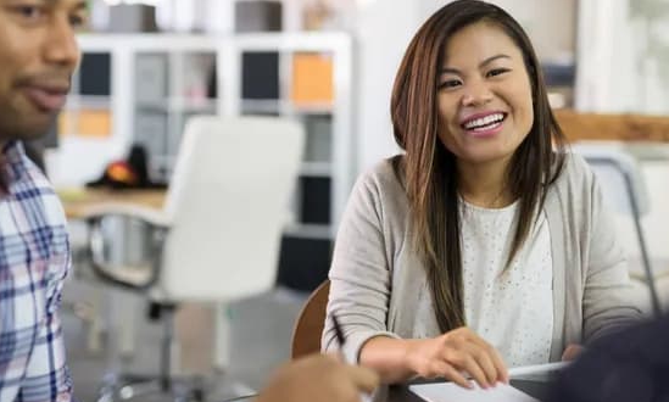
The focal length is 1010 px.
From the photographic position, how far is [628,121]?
2.67 metres

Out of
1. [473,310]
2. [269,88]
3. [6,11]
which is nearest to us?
[6,11]

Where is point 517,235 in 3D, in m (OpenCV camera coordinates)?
(0.26, 0.05, 1.45)

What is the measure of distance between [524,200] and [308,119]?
4.96 metres

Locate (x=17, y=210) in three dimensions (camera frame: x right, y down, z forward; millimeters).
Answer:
(-280, 8, 891)

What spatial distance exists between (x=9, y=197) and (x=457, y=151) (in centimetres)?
71

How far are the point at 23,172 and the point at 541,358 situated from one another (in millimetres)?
803

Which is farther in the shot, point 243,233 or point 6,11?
point 243,233

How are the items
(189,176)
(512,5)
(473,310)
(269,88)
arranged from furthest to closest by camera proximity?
(269,88), (512,5), (189,176), (473,310)

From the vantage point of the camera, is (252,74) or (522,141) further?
(252,74)

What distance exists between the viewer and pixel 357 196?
147cm

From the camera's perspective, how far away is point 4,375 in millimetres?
833

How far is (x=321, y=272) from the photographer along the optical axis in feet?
20.9

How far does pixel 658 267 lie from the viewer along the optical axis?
3.01 meters

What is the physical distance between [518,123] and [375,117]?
3.07 meters

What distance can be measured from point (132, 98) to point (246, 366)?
2.95m

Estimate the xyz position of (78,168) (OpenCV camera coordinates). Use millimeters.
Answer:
(-1744, -220, 6864)

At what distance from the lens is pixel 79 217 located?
10.8 ft

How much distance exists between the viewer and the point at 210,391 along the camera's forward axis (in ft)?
12.8

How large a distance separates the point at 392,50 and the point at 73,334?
212 cm

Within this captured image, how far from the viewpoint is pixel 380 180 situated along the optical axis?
4.84 feet

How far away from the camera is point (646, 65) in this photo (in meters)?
4.25

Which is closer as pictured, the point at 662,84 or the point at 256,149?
the point at 256,149
